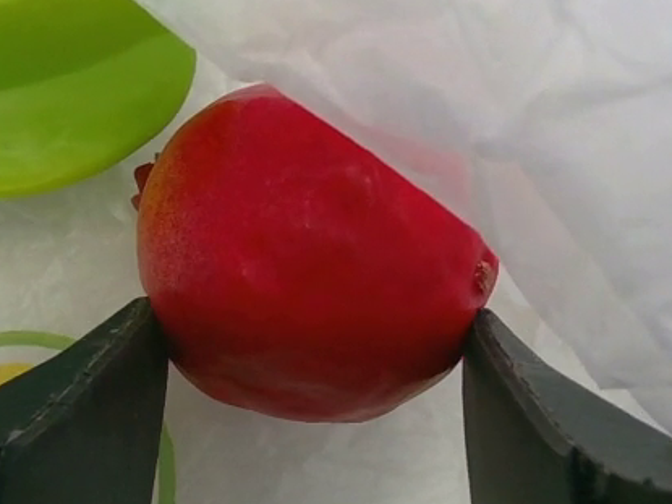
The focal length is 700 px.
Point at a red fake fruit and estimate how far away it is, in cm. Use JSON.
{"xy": [306, 266], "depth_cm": 11.7}
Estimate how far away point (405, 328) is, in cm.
12.2
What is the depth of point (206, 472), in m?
0.173
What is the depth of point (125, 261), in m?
0.176
